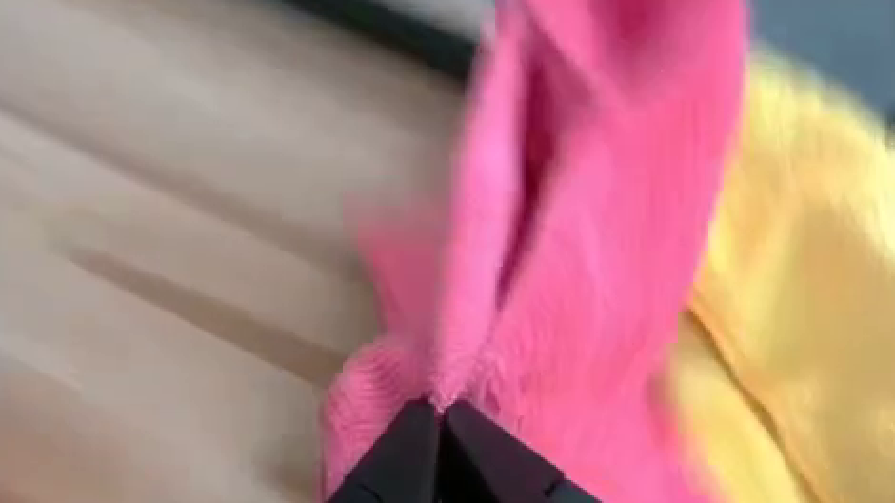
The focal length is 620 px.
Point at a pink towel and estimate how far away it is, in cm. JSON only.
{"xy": [532, 281], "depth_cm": 18.0}
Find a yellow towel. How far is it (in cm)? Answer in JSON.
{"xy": [827, 359], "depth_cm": 22.4}
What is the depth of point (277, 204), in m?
0.263
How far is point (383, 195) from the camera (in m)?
0.265
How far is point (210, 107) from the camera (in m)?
0.271
